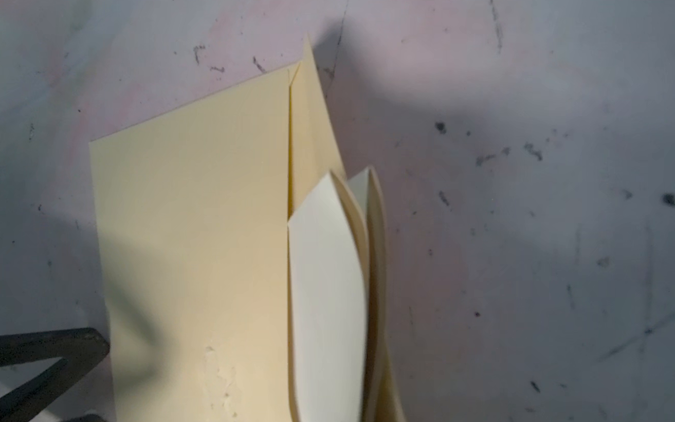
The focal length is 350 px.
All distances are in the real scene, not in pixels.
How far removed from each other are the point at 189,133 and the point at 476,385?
13.6 cm

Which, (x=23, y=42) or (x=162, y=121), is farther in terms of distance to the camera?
(x=23, y=42)

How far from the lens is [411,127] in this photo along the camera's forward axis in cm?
11.3

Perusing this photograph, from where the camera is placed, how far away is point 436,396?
0.100 metres

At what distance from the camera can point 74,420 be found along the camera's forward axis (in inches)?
4.34

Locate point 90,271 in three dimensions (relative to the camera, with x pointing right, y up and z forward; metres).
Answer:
(-0.115, -0.027, 0.161)

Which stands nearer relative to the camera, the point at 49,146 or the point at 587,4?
the point at 587,4

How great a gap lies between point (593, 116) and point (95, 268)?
19.7 cm

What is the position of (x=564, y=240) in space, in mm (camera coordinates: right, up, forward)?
(62, -8, 94)

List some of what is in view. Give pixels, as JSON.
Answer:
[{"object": "pale folded letter", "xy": [325, 282]}]

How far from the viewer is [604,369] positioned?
0.283 ft

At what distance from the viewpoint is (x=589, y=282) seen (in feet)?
0.296

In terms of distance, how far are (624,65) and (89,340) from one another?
206mm

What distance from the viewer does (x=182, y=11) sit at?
154mm

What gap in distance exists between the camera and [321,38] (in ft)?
0.420

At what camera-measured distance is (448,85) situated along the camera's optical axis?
0.110 m

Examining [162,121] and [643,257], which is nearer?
[643,257]

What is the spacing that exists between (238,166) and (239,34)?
47 millimetres
